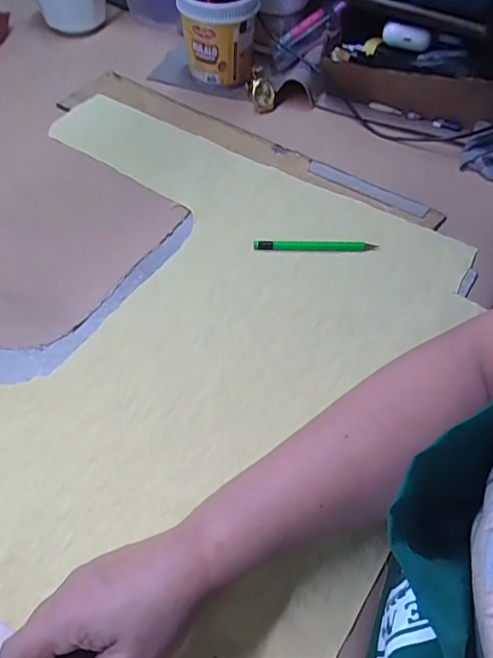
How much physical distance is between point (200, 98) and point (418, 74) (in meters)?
0.253

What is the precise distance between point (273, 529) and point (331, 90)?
527 millimetres

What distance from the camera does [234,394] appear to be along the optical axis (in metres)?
0.375

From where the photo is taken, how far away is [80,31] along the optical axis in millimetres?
694

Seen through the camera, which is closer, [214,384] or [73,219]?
[214,384]

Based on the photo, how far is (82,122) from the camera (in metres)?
0.574

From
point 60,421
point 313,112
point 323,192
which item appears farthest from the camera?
point 313,112

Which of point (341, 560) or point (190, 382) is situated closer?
point (341, 560)

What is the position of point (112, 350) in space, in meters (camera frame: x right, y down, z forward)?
(-0.111, 0.019, 0.395)

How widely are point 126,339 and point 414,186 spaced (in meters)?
0.334

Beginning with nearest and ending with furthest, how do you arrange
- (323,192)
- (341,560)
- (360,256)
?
(341,560) < (360,256) < (323,192)

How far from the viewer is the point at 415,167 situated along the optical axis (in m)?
0.547

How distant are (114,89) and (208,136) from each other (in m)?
0.145

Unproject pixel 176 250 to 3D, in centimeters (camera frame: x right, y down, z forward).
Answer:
(-6.7, -7.3, 46.7)

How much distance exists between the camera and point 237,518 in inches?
9.56

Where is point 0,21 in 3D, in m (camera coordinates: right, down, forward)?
(-0.326, -0.401, 0.687)

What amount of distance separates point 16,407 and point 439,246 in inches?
15.68

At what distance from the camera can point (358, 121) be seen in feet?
1.942

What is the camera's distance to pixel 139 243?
18.61 inches

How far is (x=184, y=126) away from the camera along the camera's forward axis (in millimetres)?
581

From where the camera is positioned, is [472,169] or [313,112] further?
[313,112]

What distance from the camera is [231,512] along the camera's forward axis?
24.7cm

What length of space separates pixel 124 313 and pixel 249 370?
0.121 m
